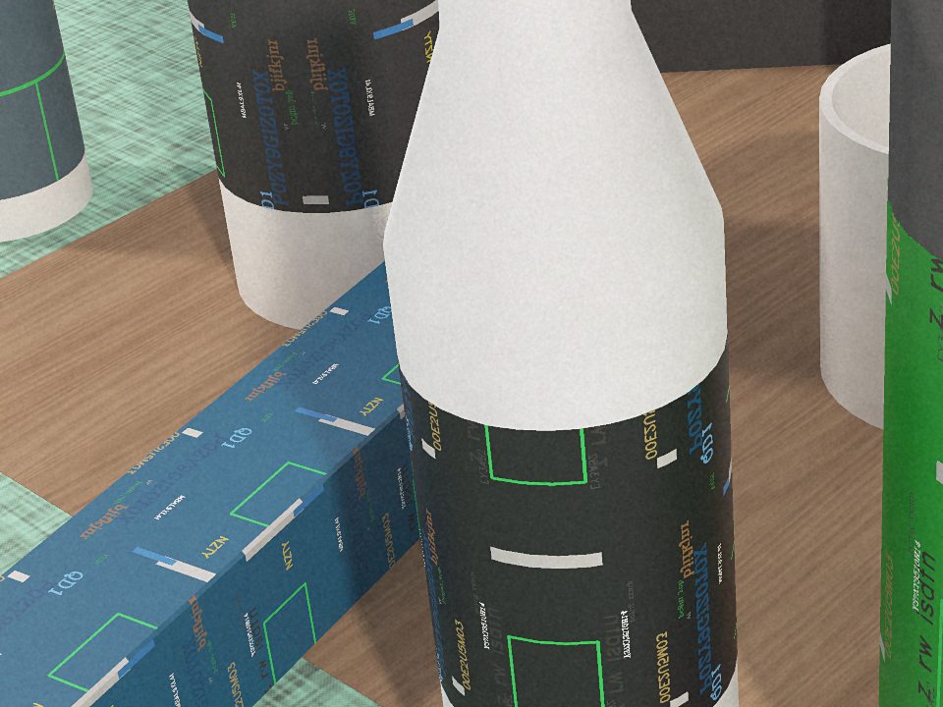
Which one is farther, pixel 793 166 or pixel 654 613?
pixel 793 166

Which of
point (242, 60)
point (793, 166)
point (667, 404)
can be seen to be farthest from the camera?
point (793, 166)

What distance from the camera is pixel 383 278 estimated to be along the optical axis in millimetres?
552

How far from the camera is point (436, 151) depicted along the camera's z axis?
0.345 m

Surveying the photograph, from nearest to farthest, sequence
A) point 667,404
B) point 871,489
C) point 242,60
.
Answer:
1. point 667,404
2. point 871,489
3. point 242,60

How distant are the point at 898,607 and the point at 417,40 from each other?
258 mm

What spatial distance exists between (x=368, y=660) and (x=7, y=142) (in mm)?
256

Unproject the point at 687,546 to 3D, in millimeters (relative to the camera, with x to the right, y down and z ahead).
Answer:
(39, 35, 376)

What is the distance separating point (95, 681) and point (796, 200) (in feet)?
1.019

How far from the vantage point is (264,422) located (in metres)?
0.499

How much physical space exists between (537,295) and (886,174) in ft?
0.619

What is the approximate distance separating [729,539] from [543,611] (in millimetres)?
41

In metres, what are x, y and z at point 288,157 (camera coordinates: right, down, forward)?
(-0.051, -0.055, 0.580)

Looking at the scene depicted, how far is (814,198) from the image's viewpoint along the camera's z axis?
65.1 cm

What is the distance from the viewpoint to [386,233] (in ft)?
1.197

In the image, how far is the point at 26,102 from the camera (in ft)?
2.159

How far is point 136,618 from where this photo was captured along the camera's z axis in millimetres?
440

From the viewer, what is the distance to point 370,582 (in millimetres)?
505

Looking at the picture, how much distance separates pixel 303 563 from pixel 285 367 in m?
0.062

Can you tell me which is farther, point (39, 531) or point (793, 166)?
point (793, 166)

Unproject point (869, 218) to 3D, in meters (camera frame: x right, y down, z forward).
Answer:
(0.098, -0.033, 0.514)

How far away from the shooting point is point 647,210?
0.342 m
